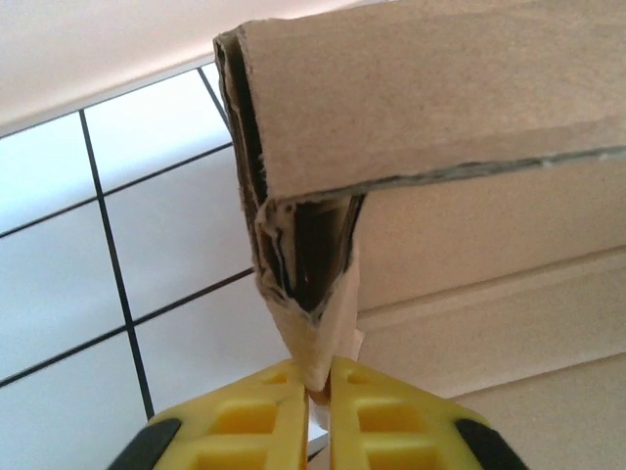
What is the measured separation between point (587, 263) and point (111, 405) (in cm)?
24.9

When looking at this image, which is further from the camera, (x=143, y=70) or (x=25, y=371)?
(x=143, y=70)

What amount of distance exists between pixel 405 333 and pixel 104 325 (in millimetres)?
161

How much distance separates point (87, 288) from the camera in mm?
224

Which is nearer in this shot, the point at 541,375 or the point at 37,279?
the point at 541,375

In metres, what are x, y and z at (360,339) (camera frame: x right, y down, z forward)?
(0.024, 0.049, 0.187)

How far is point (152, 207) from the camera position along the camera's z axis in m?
0.250

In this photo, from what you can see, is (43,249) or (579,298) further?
(43,249)

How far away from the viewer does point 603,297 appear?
0.191 meters

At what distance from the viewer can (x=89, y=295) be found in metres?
0.221

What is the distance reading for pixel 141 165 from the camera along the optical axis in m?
0.270

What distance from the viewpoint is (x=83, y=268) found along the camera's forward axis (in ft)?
0.758

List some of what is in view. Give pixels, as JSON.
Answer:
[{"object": "box", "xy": [439, 108]}]

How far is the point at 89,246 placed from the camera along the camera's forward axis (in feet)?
0.783

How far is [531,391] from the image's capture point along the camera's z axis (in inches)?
6.80

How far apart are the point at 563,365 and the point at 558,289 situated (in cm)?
3.8

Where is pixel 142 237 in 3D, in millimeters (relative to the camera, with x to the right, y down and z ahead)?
(-105, 0, 239)

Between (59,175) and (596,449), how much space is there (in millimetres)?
345
